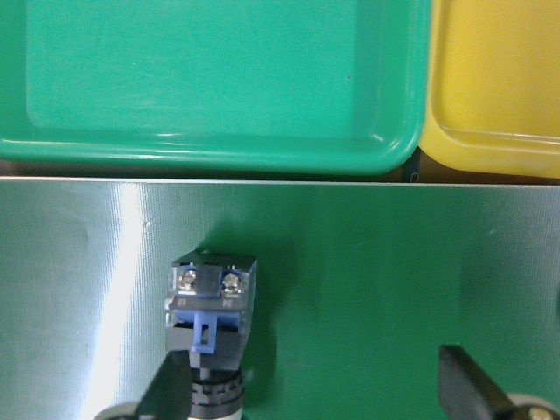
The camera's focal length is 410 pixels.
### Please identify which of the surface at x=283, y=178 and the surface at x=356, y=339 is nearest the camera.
surface at x=356, y=339

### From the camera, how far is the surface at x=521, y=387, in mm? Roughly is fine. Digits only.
179

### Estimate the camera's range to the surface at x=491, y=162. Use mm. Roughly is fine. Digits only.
214

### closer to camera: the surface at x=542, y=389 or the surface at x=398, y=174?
surface at x=542, y=389

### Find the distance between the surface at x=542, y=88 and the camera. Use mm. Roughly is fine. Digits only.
235

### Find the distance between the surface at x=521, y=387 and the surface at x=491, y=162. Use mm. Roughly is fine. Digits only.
109

